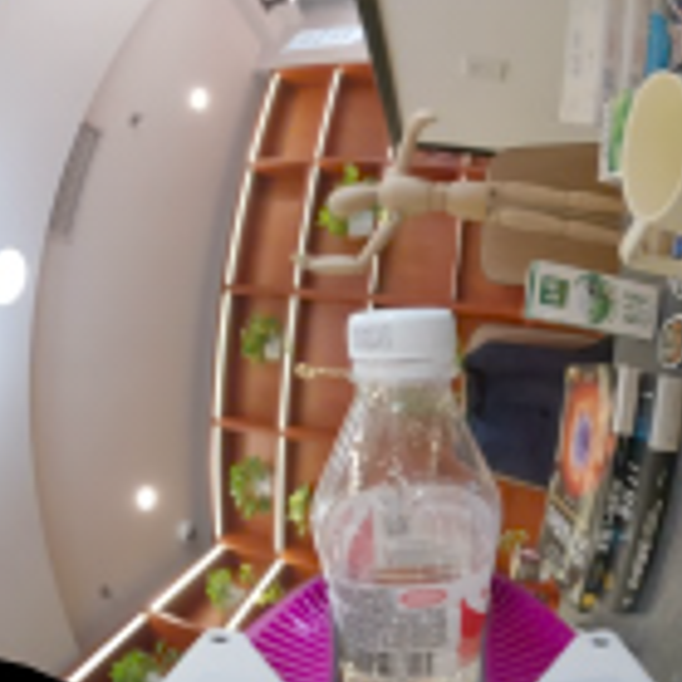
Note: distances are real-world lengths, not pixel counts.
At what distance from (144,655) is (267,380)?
1.712 meters

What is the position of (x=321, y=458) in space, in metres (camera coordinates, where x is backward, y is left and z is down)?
(-2.510, 0.128, 0.697)

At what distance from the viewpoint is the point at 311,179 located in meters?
2.423

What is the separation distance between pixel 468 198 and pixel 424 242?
6.939ft

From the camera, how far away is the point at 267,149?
8.715ft

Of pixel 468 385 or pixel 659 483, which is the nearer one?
pixel 659 483

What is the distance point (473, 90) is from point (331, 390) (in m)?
1.867

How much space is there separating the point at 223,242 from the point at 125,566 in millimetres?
1977

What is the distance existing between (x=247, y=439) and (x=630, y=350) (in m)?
2.475

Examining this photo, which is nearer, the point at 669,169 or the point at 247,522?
the point at 669,169

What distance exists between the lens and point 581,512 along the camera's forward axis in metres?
0.345

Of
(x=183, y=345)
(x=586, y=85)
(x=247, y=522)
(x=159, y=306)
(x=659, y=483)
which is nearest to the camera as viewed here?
(x=659, y=483)

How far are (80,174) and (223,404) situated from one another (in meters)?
1.616

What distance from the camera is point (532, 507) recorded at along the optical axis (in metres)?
2.076

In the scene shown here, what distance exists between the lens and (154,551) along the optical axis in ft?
6.932

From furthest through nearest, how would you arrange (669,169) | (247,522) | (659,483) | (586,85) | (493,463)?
(247,522)
(493,463)
(586,85)
(659,483)
(669,169)

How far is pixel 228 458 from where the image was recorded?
2.612m

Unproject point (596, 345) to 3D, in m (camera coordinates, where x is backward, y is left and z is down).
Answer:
(-0.799, -0.537, -0.004)

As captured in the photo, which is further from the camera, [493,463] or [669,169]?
[493,463]

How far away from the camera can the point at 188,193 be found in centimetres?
220.8

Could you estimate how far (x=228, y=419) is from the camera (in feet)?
8.349

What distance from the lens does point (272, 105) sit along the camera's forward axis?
101.63 inches

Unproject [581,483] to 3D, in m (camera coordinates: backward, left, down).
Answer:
(-0.360, -0.236, 0.137)
